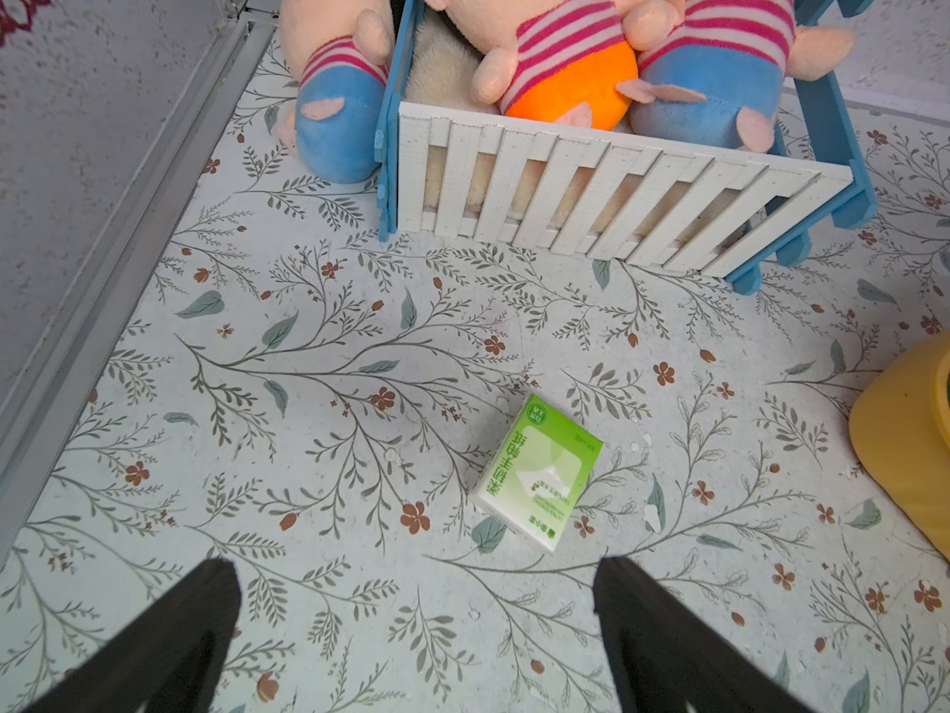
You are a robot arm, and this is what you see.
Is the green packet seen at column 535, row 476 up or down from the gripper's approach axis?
down
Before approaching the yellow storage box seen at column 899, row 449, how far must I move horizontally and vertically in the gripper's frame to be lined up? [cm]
right 28.2 centimetres, down 6.7 centimetres
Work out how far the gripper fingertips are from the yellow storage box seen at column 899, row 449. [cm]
about 31.6 centimetres
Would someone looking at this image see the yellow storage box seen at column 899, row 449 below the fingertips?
no
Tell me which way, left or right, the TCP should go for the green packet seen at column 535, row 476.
right
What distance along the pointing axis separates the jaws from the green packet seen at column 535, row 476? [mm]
about 116 millimetres
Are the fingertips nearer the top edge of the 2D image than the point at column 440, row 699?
yes
